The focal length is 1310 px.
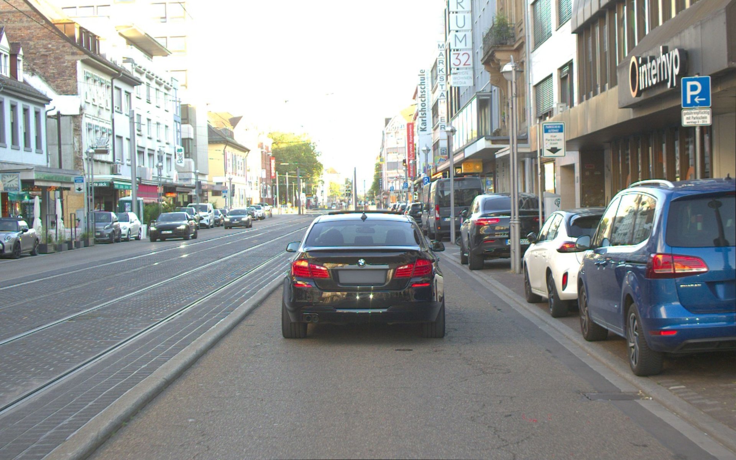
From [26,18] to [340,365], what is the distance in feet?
224

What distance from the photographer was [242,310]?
18442mm

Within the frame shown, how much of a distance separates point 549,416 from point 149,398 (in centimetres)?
307

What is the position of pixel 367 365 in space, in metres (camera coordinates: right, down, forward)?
(0.02, 1.36, 12.83)

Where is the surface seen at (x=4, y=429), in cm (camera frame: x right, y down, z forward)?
(-243, 136, 883)

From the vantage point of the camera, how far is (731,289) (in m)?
10.9

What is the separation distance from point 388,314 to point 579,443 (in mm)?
5310

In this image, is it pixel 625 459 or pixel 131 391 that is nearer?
pixel 625 459

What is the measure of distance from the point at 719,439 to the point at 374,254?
5.70 metres

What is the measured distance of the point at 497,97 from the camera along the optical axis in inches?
2637

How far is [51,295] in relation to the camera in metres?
22.8

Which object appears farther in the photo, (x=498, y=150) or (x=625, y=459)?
(x=498, y=150)

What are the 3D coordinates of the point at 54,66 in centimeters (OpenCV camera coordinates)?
(-1814, -922, 7661)

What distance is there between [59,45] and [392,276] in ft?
217

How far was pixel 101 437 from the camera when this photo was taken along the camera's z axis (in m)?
8.40

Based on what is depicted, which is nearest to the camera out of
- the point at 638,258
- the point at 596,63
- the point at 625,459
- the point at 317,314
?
the point at 625,459

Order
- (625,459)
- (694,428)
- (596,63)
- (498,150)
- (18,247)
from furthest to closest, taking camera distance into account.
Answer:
(498,150)
(18,247)
(596,63)
(694,428)
(625,459)

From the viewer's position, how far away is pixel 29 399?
34.0ft

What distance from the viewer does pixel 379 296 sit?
45.8 feet

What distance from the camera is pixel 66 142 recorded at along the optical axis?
250ft

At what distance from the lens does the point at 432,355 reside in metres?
13.8

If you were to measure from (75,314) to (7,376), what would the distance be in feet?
22.4

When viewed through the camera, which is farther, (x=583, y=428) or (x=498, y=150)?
(x=498, y=150)
